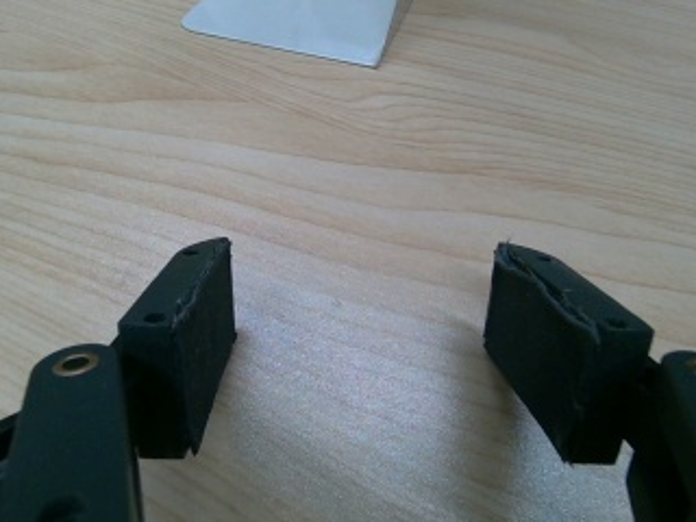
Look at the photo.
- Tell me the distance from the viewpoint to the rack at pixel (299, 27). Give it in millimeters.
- 189 mm.
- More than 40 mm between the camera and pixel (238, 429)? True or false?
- True.
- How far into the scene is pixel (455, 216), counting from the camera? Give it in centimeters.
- 13 cm.
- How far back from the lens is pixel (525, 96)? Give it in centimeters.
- 17 cm.
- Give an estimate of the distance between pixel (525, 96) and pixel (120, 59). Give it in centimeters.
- 15 cm.
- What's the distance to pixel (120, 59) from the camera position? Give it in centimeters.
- 17 cm.
